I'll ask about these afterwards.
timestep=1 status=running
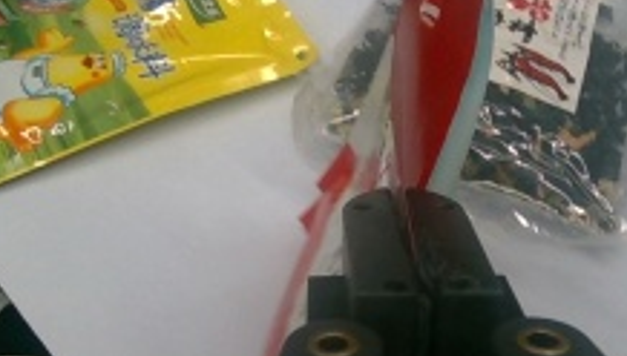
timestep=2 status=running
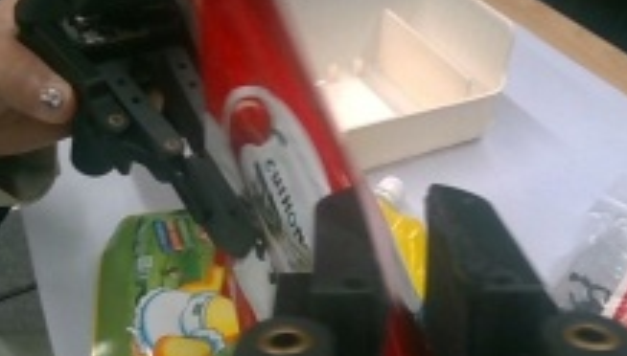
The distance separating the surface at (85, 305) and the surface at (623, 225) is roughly 34.6 cm.
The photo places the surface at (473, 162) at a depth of 47.4 cm.
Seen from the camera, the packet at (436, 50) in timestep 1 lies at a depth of 12.9 cm.
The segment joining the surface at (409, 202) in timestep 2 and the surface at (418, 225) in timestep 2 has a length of 3.3 cm.
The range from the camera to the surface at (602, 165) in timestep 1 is 30.1 cm.
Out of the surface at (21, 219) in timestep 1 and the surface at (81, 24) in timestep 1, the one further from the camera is the surface at (81, 24) in timestep 1.
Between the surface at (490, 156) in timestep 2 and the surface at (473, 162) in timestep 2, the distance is 1.7 cm.
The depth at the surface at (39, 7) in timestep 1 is 37.1 cm.
